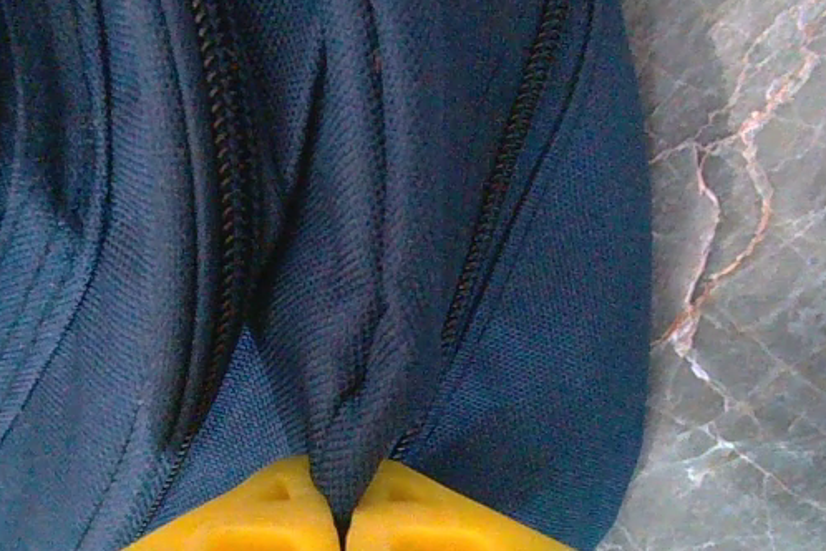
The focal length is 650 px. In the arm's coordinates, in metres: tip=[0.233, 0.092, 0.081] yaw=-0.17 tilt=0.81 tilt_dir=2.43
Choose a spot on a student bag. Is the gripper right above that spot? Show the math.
Student bag: at (352, 355)
Where the gripper would land: (419, 461)
Offset right in the picture: about 0.009 m (as if seen from straight overhead; perspective puts the point's pixel left of the landing spot)
Offset up in the picture: about 0.023 m
Picture right, in the arm's axes = (cos(yaw), sin(yaw)) = (cos(-0.17), sin(-0.17)) = (0.986, -0.169)
Picture up, in the arm's axes = (-sin(yaw), cos(yaw)) = (0.169, 0.986)
Move = offset right * picture right + offset up * picture up = 0.009 * (0.986, -0.169) + 0.023 * (0.169, 0.986) = (0.013, 0.021) m
New position = tip + move = (0.233, 0.092) + (0.013, 0.021) = (0.246, 0.113) m
Distance to move = sqrt(0.013^2 + 0.021^2) = 0.025 m
Lined up (within 0.02 m)? 0.025 >= 0.02, so no
